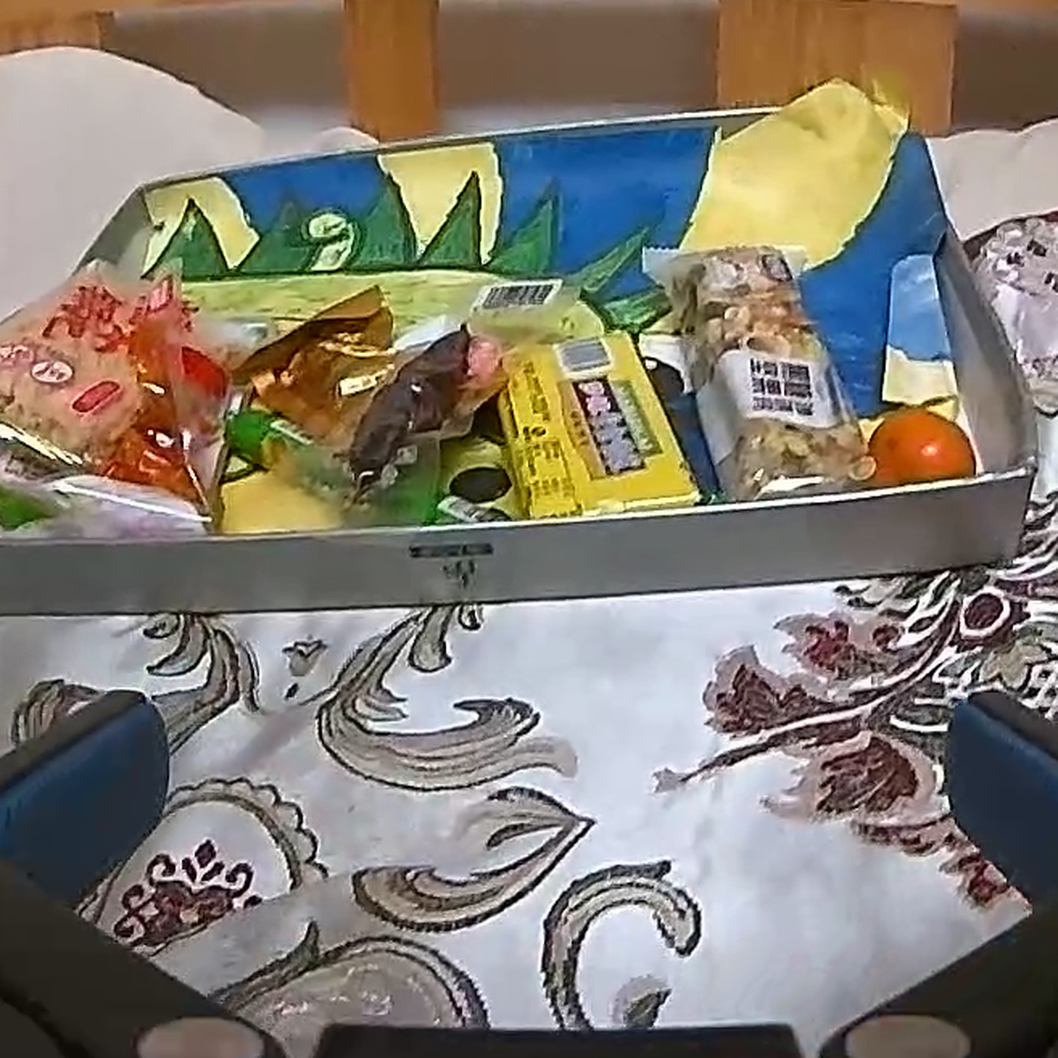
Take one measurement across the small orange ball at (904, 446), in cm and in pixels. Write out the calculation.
True size ≈ 2.9 cm
Endpoints: (868, 450), (968, 439)
Apparent size = √((968 − 868)² + (450 − 439)²) = 101 px
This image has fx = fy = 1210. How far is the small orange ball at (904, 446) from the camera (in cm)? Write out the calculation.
Depth = focal length × true size / apparent size = 1210 × 2.9 / 101 = 34.7 cm
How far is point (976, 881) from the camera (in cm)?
21.8
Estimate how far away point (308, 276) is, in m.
0.515
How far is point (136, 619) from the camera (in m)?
0.356
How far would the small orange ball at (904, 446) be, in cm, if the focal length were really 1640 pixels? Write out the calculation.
Depth = focal length × true size / apparent size = 1640 × 2.9 / 101 = 47.1 cm
